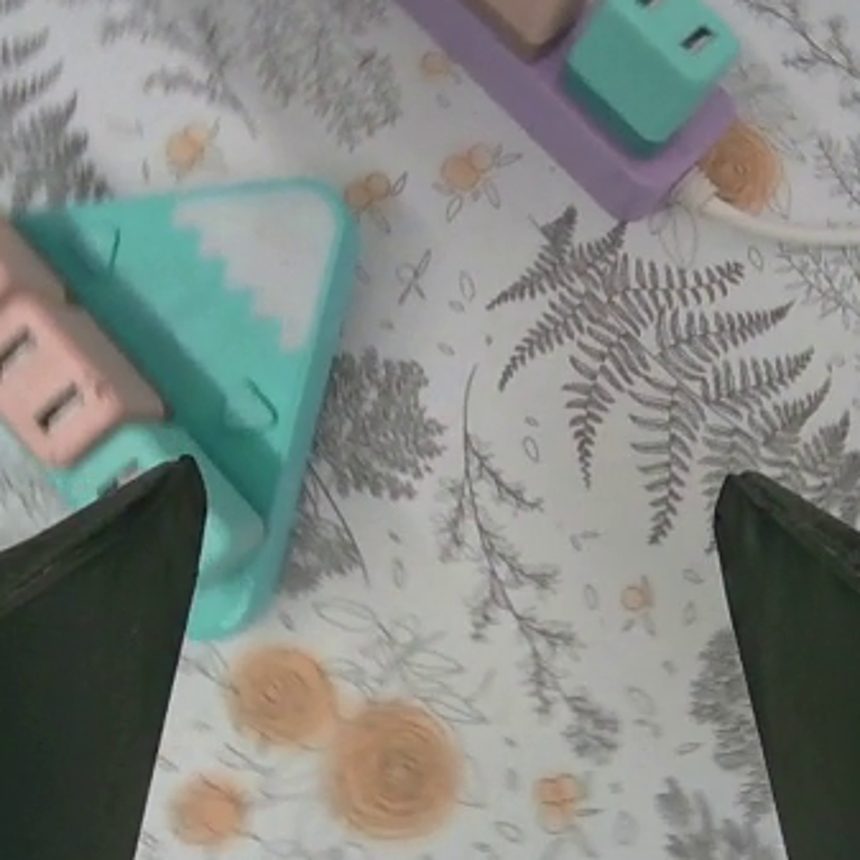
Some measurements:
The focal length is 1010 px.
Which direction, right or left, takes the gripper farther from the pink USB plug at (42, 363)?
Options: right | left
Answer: right
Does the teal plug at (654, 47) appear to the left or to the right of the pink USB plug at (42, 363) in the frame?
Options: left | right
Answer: right
